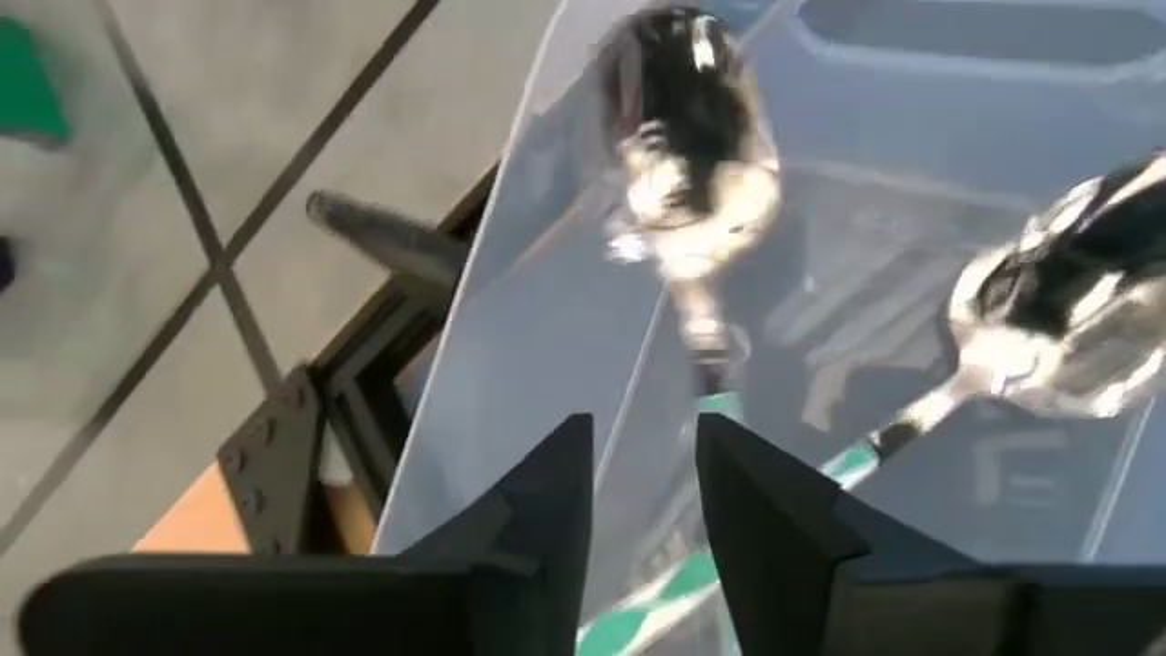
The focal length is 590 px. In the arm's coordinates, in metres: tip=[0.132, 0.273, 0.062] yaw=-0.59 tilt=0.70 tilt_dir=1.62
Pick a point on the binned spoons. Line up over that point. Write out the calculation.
Binned spoons: pixel (684, 126)
Spot straight below the gripper: (715, 440)
Error right in the picture ≈ 0.005 m, ignoring height (the point only appears left of the landing spot because of the viewpoint)
Error up in the picture ≈ 0.072 m
Picture right, in the arm's axes = (cos(yaw), sin(yaw)) = (cos(-0.59), sin(-0.59)) = (0.831, -0.556)
Picture up, in the arm's axes = (-sin(yaw), cos(yaw)) = (0.556, 0.831)
Move = error right * picture right + error up * picture up = 0.005 * (0.831, -0.556) + 0.072 * (0.556, 0.831) = (0.044, 0.057) m
Goal = tip + move = (0.132, 0.273) + (0.044, 0.057) = (0.176, 0.330) m
Length of the move = sqrt(0.044^2 + 0.057^2) = 0.072 m
Lined up before moving (within 0.02 m)? 0.072 >= 0.02, so no
